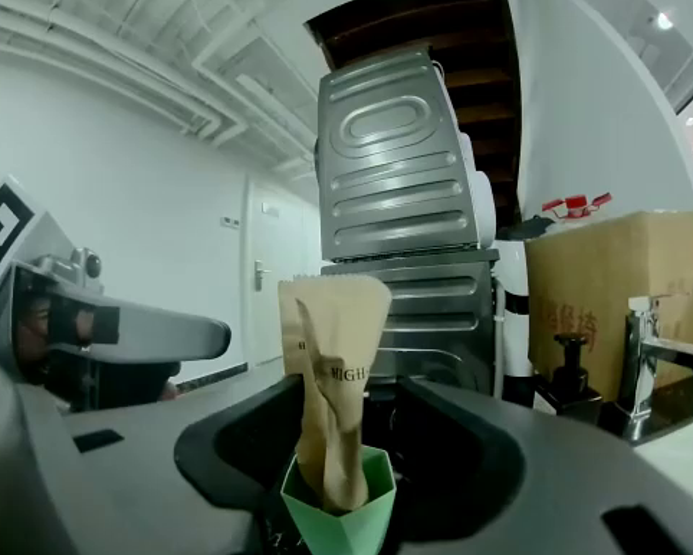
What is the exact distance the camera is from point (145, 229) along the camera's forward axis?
1.21m

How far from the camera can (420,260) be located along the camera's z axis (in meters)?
0.56

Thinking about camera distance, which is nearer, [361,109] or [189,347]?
[189,347]

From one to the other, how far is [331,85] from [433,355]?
3.397ft

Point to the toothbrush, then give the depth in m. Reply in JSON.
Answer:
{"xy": [332, 383], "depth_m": 0.084}

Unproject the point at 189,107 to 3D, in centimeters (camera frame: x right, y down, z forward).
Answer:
(-120.0, -127.6, 115.9)

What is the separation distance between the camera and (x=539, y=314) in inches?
22.87

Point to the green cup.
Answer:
(338, 528)

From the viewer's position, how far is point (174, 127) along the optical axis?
129.2cm

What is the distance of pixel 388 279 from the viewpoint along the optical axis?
1.966ft

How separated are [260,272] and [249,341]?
0.71 metres

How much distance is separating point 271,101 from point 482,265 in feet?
6.08

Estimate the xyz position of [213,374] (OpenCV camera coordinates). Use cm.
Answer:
(-114.7, 85.0, 163.9)

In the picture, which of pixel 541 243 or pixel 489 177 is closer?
pixel 541 243

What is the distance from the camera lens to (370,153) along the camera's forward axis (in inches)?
24.76

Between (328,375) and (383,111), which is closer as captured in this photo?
(328,375)

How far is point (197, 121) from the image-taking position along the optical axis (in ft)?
4.46

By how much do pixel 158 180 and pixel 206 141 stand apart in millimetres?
613

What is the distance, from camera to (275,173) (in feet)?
7.86
